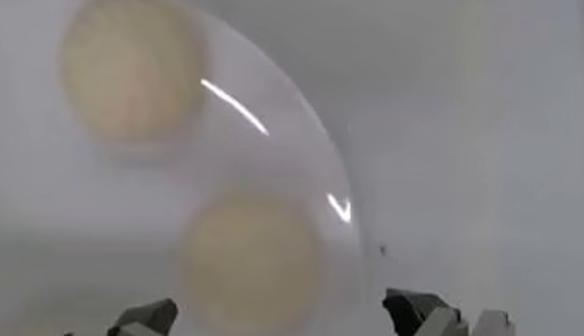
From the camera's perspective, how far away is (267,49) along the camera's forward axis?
1.145ft

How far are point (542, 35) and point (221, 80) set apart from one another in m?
0.31

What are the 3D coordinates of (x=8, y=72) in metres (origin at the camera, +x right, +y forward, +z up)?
(-0.151, 0.264, 0.051)

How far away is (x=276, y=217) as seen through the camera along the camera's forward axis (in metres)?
0.32

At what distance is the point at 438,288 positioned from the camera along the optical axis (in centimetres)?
36.8

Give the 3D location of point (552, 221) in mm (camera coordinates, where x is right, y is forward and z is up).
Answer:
(209, 428, -44)

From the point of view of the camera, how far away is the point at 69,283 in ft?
0.88

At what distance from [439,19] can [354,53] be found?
0.302 ft

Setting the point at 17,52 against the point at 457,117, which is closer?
the point at 17,52

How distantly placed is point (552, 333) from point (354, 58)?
26.0cm

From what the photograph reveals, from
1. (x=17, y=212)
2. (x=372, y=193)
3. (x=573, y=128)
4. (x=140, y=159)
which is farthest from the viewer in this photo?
(x=573, y=128)

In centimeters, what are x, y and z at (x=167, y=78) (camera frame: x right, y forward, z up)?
(-7.4, 30.0, 5.3)

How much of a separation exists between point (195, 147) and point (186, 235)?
5.3 centimetres

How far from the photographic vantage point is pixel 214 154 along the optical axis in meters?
0.31

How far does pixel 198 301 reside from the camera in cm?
29.3

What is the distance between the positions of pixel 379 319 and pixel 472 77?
211mm

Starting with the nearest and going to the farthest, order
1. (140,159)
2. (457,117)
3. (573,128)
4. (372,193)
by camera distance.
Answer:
(140,159) < (372,193) < (457,117) < (573,128)

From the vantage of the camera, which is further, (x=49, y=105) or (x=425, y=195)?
(x=425, y=195)

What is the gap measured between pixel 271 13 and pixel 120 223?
176 mm

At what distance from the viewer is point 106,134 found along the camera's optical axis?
0.29 meters

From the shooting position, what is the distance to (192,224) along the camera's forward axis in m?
0.30

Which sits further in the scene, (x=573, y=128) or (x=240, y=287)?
(x=573, y=128)

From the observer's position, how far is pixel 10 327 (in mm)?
251
